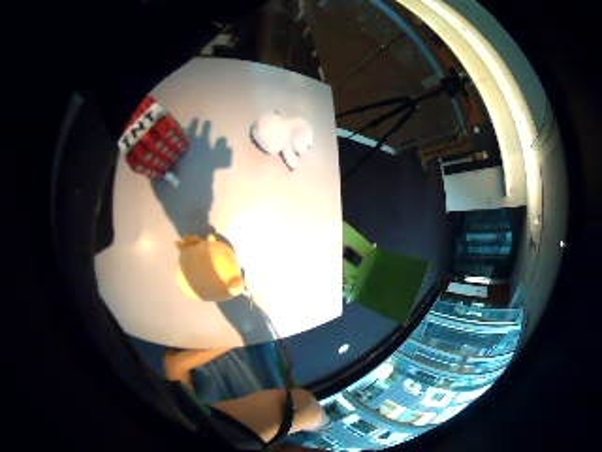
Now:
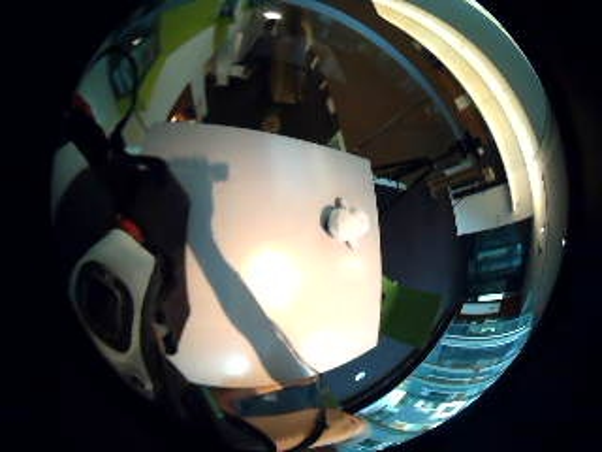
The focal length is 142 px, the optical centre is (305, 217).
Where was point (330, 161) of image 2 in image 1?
[274, 80]
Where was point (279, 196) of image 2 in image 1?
[206, 108]
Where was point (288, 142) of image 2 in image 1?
[230, 67]
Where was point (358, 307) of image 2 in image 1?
[304, 247]
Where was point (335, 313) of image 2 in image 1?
[267, 248]
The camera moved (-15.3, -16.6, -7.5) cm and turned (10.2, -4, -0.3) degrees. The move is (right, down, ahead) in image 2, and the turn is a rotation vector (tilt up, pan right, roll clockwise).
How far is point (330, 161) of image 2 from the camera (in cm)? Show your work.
Same point in image 1: (274, 80)
Lens distortion: too large to triangulate
Depth ≈ 46.7 cm
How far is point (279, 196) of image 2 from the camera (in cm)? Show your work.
Same point in image 1: (206, 108)
Lens distortion: too large to triangulate
Depth ≈ 37.7 cm
